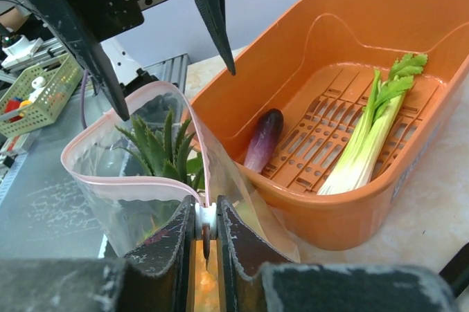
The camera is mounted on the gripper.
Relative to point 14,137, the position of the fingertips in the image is lower.
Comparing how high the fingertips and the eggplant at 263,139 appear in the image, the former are lower.
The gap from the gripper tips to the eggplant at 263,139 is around 0.35 m.
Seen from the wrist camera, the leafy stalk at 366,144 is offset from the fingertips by 0.21 m to the right.
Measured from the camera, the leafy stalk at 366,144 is 0.41 m away.
